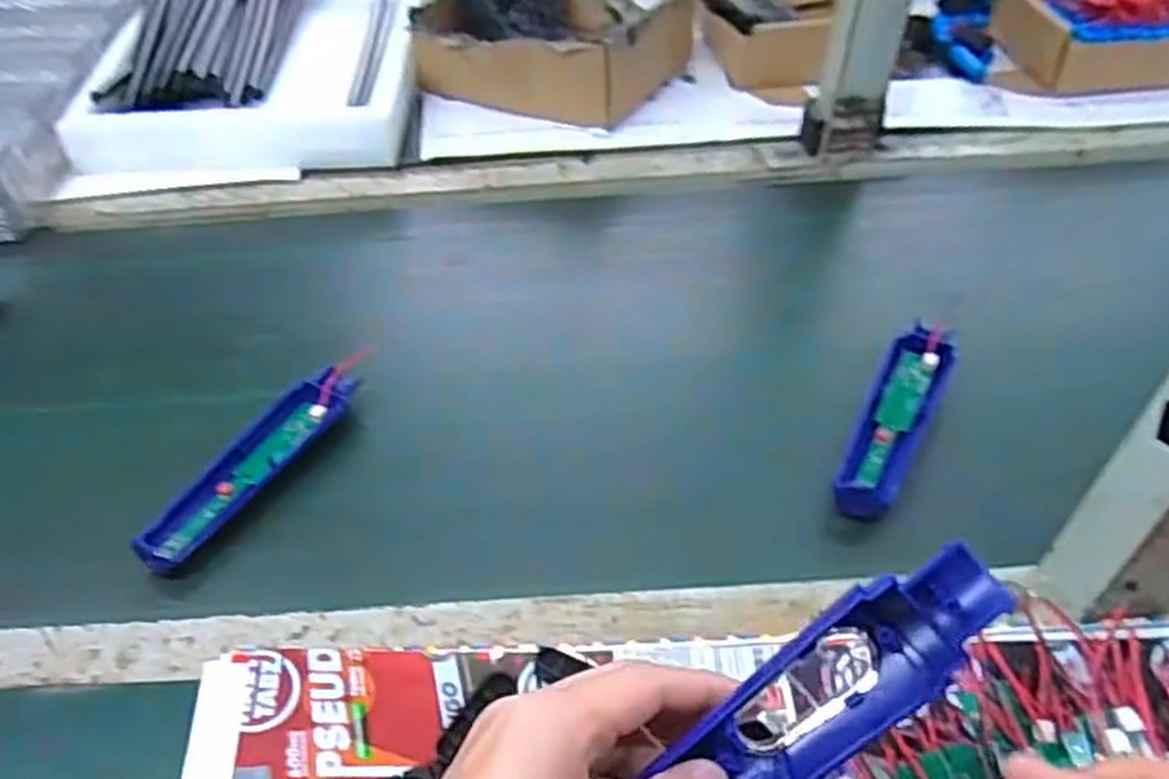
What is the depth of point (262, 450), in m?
0.545
